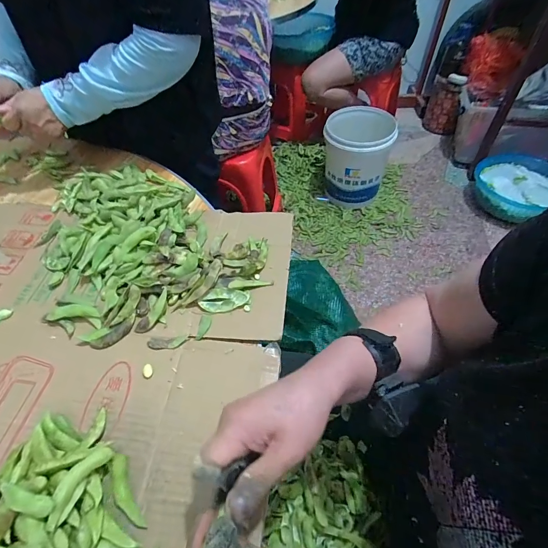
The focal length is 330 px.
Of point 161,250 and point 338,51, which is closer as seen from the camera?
point 161,250

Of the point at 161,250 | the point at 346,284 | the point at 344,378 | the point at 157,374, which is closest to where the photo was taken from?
the point at 344,378

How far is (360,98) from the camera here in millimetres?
1620

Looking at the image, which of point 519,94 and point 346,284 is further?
point 519,94

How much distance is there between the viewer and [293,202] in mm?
1559

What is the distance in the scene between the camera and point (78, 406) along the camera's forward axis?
35.8cm

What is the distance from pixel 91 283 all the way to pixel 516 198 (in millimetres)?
1599

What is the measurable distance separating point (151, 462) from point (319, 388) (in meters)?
0.18

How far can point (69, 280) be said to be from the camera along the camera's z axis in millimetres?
460

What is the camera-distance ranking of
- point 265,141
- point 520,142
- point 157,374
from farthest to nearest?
point 520,142, point 265,141, point 157,374

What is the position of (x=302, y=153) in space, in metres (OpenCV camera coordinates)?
(0.147, -0.612, 1.684)

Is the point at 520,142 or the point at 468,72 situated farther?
the point at 468,72

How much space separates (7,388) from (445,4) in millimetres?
2295

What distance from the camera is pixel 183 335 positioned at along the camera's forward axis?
410 mm

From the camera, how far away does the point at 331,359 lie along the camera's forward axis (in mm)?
315

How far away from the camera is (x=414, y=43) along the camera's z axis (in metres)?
1.71

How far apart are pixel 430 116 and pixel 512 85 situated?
1.391ft

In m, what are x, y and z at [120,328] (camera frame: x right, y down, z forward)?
(-0.190, 0.067, 0.410)

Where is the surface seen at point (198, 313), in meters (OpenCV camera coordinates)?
(-0.097, 0.051, 0.428)

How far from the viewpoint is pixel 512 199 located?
1.39m

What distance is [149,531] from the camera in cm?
28.9

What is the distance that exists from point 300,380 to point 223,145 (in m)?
0.94

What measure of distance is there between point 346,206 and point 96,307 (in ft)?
4.30
